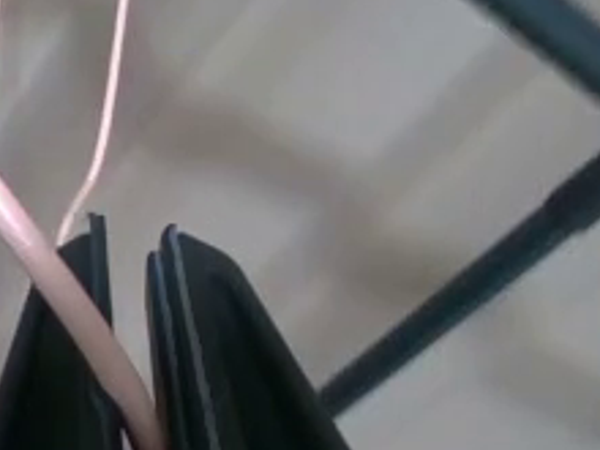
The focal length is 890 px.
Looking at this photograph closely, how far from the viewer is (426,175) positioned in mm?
761

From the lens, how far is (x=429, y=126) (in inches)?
28.92

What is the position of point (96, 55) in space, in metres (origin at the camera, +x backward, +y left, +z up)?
(-0.690, 0.157, 0.133)

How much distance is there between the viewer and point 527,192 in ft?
2.525

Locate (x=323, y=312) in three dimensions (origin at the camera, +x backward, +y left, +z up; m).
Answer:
(-0.834, -0.019, -0.080)

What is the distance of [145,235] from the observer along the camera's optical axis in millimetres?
776

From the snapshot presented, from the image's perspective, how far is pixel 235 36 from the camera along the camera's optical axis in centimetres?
67.8

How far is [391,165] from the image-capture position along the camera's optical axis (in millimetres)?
752

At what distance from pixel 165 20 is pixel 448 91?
0.218 meters

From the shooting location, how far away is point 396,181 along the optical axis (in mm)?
761

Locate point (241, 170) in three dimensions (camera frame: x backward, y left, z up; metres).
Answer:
(-0.752, 0.049, 0.045)

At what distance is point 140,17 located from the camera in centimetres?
66.9

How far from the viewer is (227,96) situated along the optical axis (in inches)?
27.78
